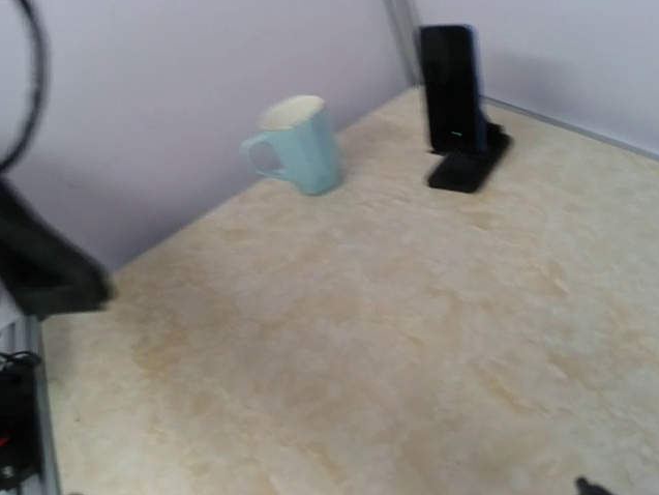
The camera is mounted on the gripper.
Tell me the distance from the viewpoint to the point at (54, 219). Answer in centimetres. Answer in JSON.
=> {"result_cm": 69.6}
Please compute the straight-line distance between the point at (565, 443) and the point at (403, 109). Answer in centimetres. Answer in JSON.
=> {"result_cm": 58.2}
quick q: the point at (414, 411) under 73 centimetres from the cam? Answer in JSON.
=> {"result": true}
